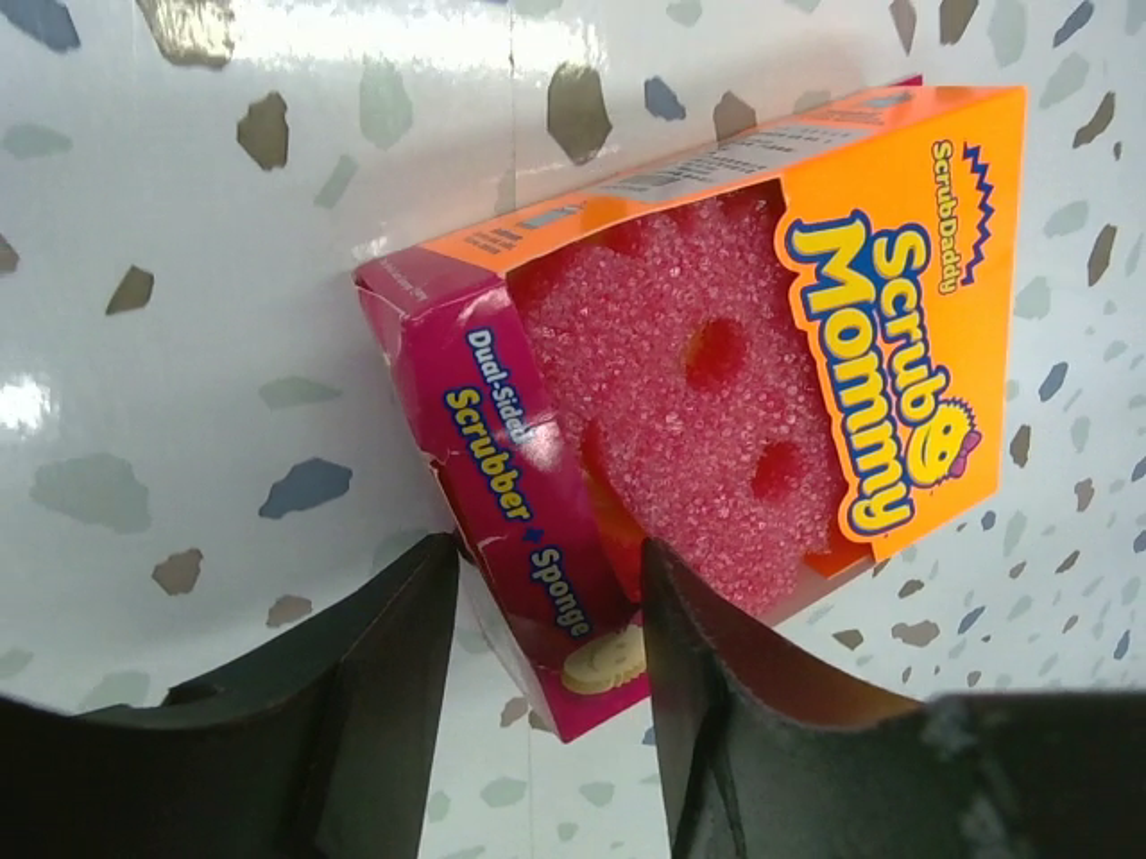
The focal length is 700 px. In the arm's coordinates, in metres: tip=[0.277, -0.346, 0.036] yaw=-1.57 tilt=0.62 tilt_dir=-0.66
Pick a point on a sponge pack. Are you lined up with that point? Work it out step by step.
Sponge pack: pixel (709, 353)
Where the gripper would land if it went straight down: (545, 550)
Offset right in the picture ≈ 0.028 m
Offset up in the picture ≈ 0.044 m
Picture right, in the arm's axes = (cos(yaw), sin(yaw)) = (cos(-1.57), sin(-1.57)) = (0.001, -1.000)
Picture up, in the arm's axes = (-sin(yaw), cos(yaw)) = (1.000, 0.001)
Move = offset right · picture right + offset up · picture up = 0.028 · (0.001, -1.000) + 0.044 · (1.000, 0.001) = (0.044, -0.028) m
Goal = tip + move = (0.277, -0.346) + (0.044, -0.028) = (0.321, -0.374) m
Length of the move = √(0.044² + (-0.028)²) = 0.052 m
Lined up (within 0.02 m)? 0.052 ≥ 0.02, so no
